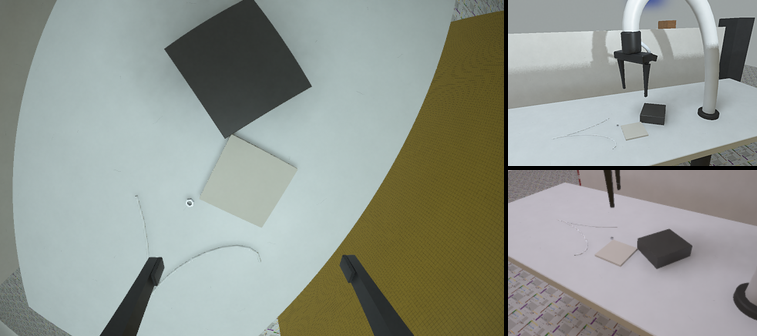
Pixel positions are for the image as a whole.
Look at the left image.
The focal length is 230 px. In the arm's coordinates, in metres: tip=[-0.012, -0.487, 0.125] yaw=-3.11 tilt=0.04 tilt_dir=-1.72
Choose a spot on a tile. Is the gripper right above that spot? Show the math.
Tile: pixel (247, 181)
Going straight down, the gripper lands at: (246, 177)
Gap right in the picture ≈ 0.002 m
Gap up in the picture ≈ -0.004 m
Picture right, in the arm's axes = (cos(yaw), sin(yaw)) = (cos(-3.11), sin(-3.11)) = (-1.000, -0.032)
Picture up, in the arm's axes = (-sin(yaw), cos(yaw)) = (0.032, -1.000)
Move = gap right · picture right + gap up · picture up = 0.002 · (-1.000, -0.032) + (-0.004) · (0.032, -1.000) = (-0.002, 0.004) m
Target = tip + move = (-0.012, -0.487) + (-0.002, 0.004) = (-0.014, -0.483) m
Length of the move = √((-0.002)² + 0.004²) = 0.004 m
Lined up (within 0.02 m)? 0.004 < 0.02, so yes
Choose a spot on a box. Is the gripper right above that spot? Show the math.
Box: pixel (237, 66)
Going straight down, the gripper lands at: (246, 177)
Gap right in the picture ≈ -0.009 m
Gap up in the picture ≈ 0.123 m
Picture right, in the arm's axes = (cos(yaw), sin(yaw)) = (cos(-3.11), sin(-3.11)) = (-1.000, -0.032)
Picture up, in the arm's axes = (-sin(yaw), cos(yaw)) = (0.032, -1.000)
Move = gap right · picture right + gap up · picture up = -0.009 · (-1.000, -0.032) + 0.123 · (0.032, -1.000) = (0.013, -0.123) m
Target = tip + move = (-0.012, -0.487) + (0.013, -0.123) = (0.001, -0.610) m
Length of the move = √(0.013² + (-0.123)²) = 0.124 m
Lined up (within 0.02 m)? 0.124 ≥ 0.02, so no
